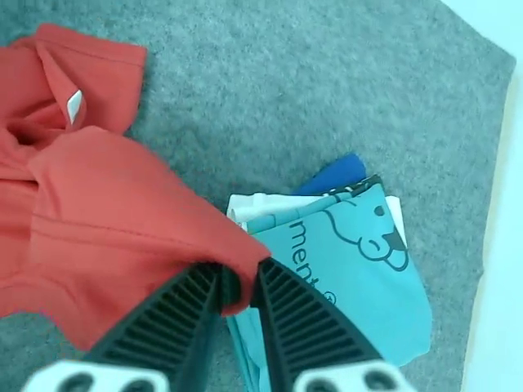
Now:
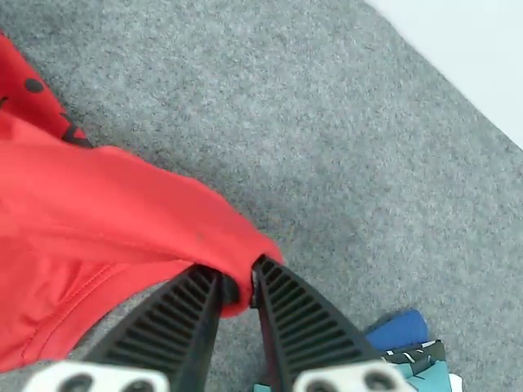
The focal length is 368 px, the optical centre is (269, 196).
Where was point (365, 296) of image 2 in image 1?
[305, 150]
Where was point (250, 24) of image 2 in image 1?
out of view
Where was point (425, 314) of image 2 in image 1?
[364, 160]
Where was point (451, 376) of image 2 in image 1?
[388, 197]
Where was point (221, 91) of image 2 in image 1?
out of view
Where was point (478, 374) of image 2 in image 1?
[421, 206]
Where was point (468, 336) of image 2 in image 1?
[407, 174]
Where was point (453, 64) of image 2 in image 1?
out of view
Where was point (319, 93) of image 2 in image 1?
out of view
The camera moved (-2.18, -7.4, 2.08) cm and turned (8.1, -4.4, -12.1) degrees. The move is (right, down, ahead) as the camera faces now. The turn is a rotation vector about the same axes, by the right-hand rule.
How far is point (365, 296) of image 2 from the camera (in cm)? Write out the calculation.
In image 1: (305, 150)
Lens distortion: small
With the camera's turn undone = (305, 150) rotated by (-8.1, 4.4, 12.1) degrees = (337, 213)
Parallax in y = 213 - 296 = -83 px
Pixels from centre = 213 - 196 = 17 px
Depth = (focal length · move down - pixels from centre · move ahead) / parallax = (368 · (-7.4) - 17 · 2.08) / (-83) = (-2723.2 - 35.36) / (-83) = -2758.56 / (-83) = 33.2 cm
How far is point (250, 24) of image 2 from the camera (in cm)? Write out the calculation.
In image 1: out of view, so can't triangulate
Depth ≈ 30.8 cm
